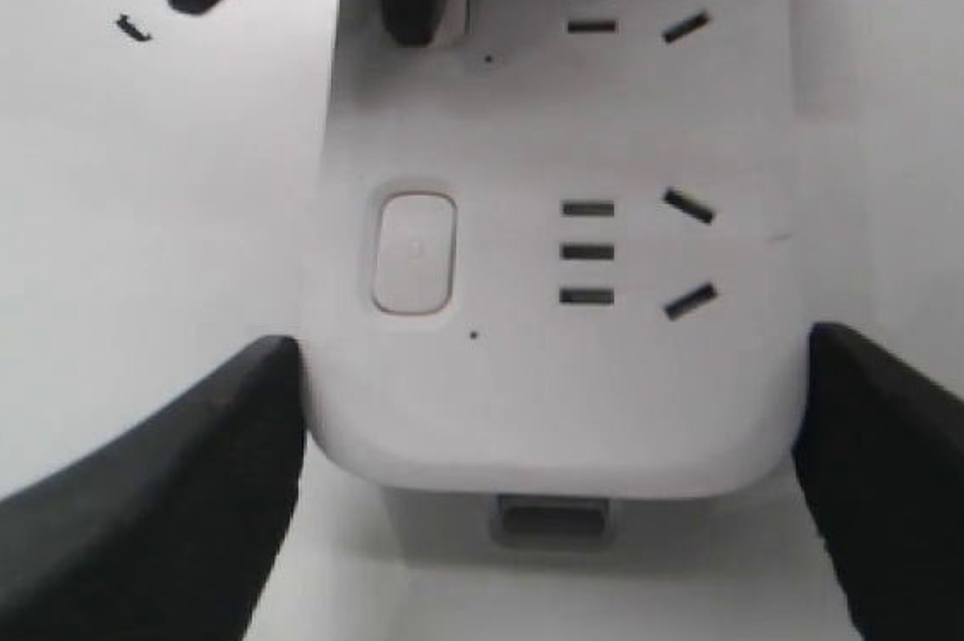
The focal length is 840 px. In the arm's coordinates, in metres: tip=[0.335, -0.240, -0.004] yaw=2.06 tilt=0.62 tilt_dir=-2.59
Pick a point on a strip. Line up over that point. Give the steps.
Strip: pixel (546, 395)
Where the gripper would land: (554, 426)
Gap right in the image ≈ -0.001 m
Gap up in the image ≈ 0.004 m
Image right, in the arm's axes = (cos(yaw), sin(yaw)) = (cos(2.06), sin(2.06)) = (-0.470, 0.883)
Image up, in the arm's axes = (-sin(yaw), cos(yaw)) = (-0.883, -0.470)
Move = gap right * image right + gap up * image up = -0.001 * (-0.470, 0.883) + 0.004 * (-0.883, -0.470) = (-0.003, -0.003) m
Target = tip + move = (0.335, -0.240) + (-0.003, -0.003) = (0.332, -0.243) m
Length of the move = sqrt((-0.003)^2 + (-0.003)^2) = 0.004 m
Lined up before moving (within 0.02 m)? 0.004 < 0.02, so yes
